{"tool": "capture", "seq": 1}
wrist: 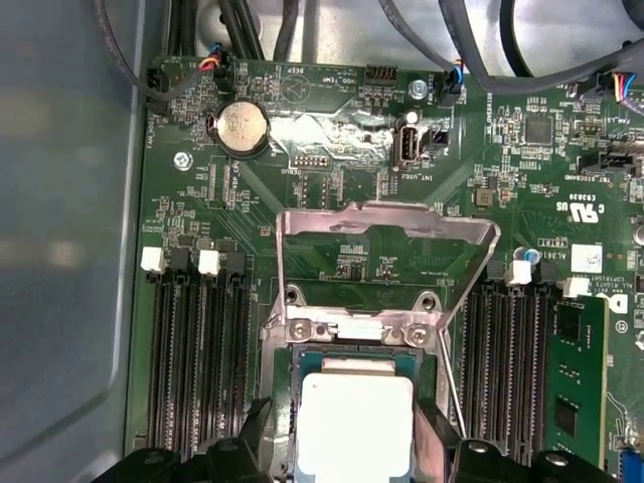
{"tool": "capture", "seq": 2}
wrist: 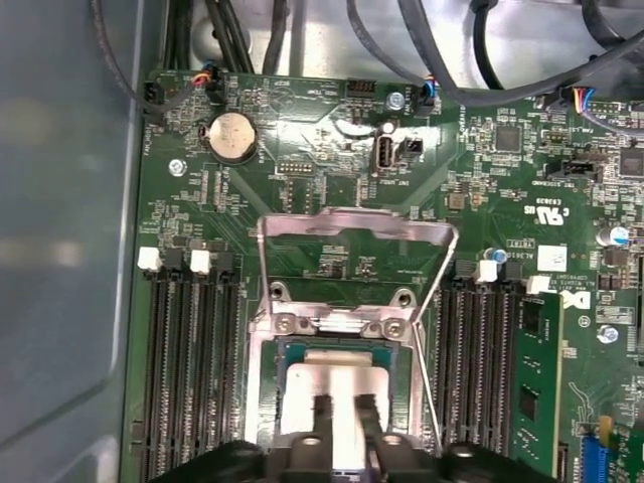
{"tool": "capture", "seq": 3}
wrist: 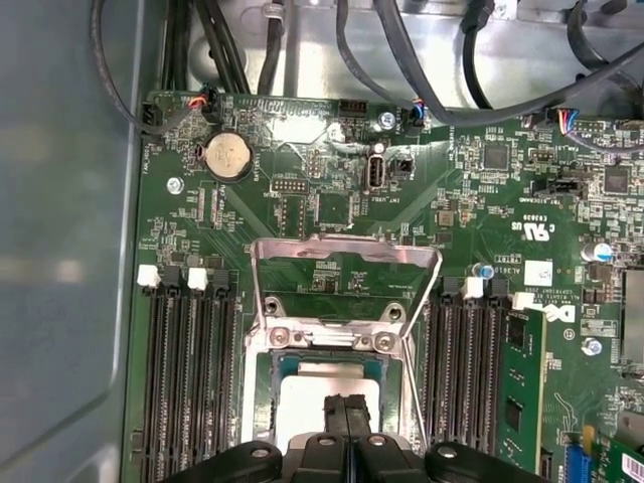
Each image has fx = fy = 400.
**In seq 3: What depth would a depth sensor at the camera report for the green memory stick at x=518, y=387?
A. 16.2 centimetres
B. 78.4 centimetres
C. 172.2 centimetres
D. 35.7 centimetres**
A. 16.2 centimetres

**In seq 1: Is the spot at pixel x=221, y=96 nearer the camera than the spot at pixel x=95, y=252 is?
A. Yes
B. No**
B. No

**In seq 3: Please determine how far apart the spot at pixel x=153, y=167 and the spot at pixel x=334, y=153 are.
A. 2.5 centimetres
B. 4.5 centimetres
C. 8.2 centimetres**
C. 8.2 centimetres

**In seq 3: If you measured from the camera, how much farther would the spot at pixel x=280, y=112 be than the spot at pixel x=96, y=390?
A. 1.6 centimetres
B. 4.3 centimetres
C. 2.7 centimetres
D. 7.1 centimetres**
C. 2.7 centimetres

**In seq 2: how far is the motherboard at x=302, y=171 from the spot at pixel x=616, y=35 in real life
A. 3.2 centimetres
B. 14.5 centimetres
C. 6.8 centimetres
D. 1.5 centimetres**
B. 14.5 centimetres

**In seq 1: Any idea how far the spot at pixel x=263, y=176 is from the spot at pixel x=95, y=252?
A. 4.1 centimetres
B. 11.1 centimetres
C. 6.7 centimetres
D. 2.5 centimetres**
C. 6.7 centimetres

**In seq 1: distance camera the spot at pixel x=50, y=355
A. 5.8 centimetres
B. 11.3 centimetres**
B. 11.3 centimetres

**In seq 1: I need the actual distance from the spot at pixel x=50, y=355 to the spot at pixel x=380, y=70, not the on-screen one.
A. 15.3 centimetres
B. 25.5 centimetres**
A. 15.3 centimetres

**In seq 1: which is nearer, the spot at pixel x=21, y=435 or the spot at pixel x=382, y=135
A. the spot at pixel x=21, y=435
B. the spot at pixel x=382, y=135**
A. the spot at pixel x=21, y=435

